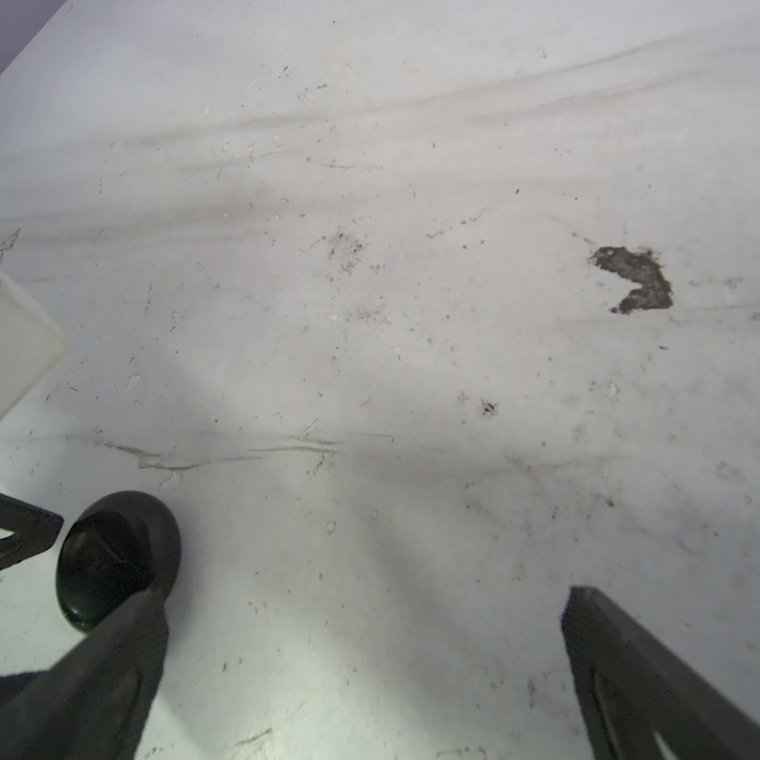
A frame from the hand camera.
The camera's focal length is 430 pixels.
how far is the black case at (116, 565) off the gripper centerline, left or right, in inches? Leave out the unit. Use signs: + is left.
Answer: 4
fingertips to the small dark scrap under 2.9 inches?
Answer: No.
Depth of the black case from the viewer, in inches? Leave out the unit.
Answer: 6
